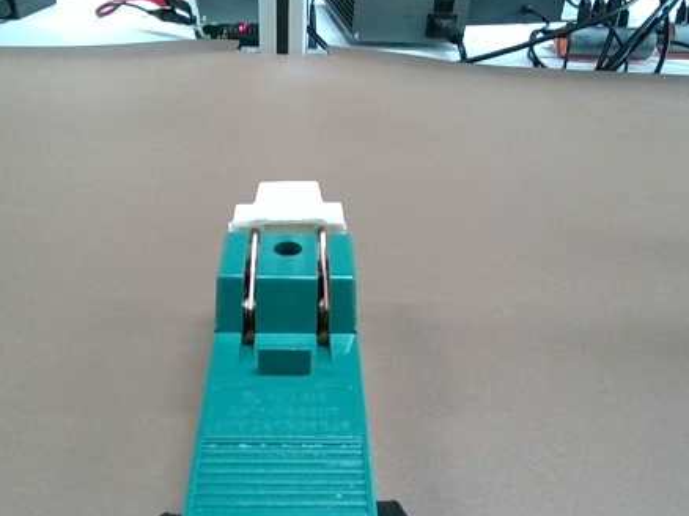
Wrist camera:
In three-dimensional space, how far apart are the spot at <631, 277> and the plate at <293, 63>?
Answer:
Not in frame.
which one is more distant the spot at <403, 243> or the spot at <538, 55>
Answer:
The spot at <538, 55>.
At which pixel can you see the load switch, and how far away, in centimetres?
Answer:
<285, 419>, 14.9 centimetres
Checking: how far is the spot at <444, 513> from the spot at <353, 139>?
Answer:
About 27.6 centimetres.
